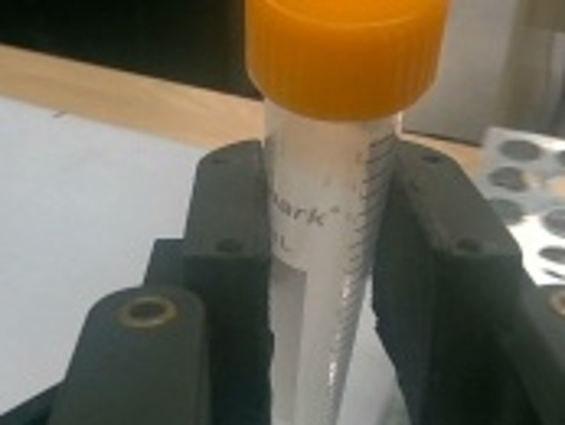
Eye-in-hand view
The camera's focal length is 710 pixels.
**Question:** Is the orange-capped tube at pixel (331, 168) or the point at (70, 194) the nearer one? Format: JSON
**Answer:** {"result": "orange-capped tube at pixel (331, 168)"}

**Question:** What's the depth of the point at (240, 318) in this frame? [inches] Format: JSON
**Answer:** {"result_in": 3.0}

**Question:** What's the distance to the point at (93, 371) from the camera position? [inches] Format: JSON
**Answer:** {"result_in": 2.5}

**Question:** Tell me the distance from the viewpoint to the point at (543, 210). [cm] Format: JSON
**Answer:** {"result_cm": 27.2}

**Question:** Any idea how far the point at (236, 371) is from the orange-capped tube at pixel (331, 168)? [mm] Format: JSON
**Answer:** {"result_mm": 25}

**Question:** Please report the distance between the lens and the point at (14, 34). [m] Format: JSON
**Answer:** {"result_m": 1.296}

